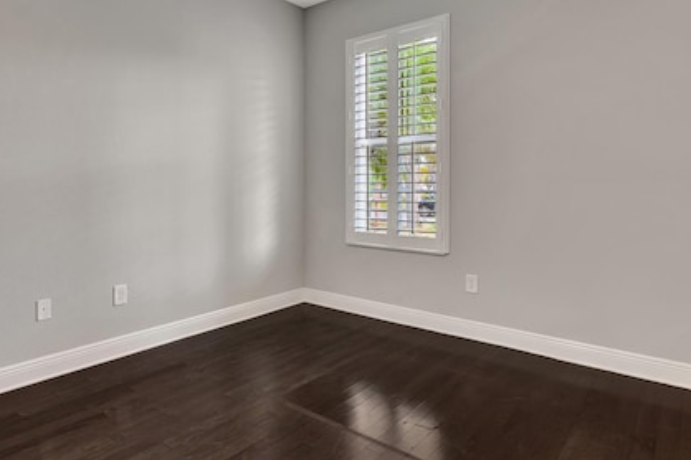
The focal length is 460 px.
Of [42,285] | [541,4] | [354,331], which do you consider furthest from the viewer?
[354,331]

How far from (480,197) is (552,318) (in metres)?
0.90

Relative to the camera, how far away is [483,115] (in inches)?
131

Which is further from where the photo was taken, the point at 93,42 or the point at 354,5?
the point at 354,5

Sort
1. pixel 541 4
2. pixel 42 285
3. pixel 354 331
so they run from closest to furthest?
pixel 42 285 < pixel 541 4 < pixel 354 331

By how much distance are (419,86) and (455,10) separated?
0.58m

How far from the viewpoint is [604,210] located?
2968mm

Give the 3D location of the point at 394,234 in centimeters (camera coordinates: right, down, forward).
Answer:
(37, 2, 378)

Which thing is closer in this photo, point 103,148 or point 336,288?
point 103,148

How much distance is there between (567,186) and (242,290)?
8.11 ft

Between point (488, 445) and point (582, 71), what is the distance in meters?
2.22

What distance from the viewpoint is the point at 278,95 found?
3.99m

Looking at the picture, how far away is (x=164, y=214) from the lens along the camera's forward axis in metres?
3.13

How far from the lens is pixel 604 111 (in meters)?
2.91

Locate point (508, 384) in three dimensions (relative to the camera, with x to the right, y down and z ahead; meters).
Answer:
(0.89, 0.85, 2.78)

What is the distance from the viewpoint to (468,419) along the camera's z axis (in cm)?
237

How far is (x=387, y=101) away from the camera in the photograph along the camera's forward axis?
147 inches

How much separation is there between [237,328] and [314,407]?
1.37 metres

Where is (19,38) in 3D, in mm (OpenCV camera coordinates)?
(-1799, -1050, 2301)

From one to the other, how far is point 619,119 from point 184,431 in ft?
9.54

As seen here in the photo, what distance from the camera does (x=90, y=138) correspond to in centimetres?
266

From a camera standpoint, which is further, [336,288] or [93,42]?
[336,288]

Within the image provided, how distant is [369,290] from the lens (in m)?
4.00
